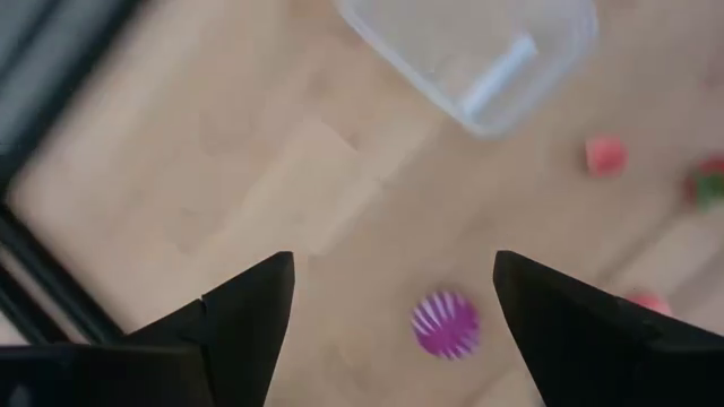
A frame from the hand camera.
**What's the depth of the point at [638, 352] in this frame?
A. 0.015 m
B. 0.023 m
C. 0.037 m
D. 0.058 m**
D. 0.058 m

**What's the depth of the point at [373, 273] in this frame?
A. 0.167 m
B. 0.340 m**
B. 0.340 m

**What's the depth of the point at [359, 86] in this frame?
A. 1.466 m
B. 0.698 m
C. 0.333 m**
C. 0.333 m

